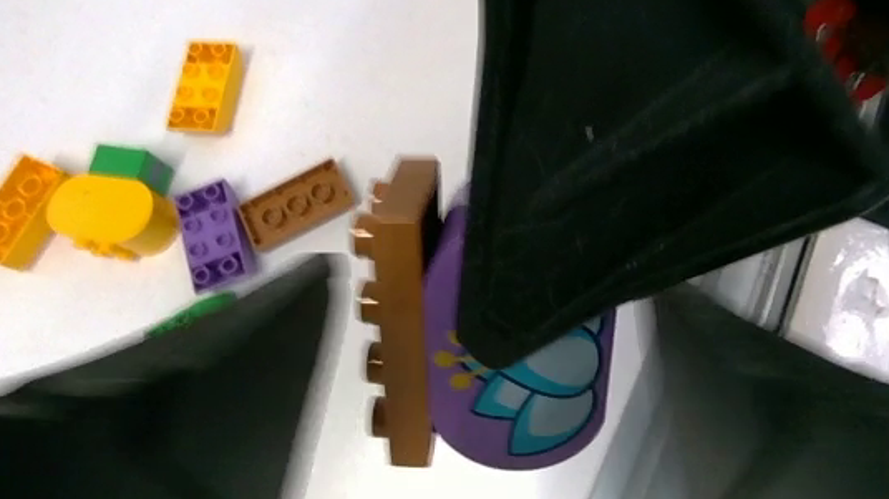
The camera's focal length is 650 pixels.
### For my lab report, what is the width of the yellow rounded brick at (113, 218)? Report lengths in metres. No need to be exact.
0.04 metres

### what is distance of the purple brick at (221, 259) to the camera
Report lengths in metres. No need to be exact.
0.37 metres

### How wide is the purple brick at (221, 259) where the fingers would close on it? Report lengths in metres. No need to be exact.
0.03 metres

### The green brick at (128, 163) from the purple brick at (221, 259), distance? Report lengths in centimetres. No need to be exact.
8 centimetres

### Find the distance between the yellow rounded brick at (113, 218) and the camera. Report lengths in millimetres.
366 millimetres

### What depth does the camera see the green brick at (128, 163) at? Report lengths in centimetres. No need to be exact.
38 centimetres

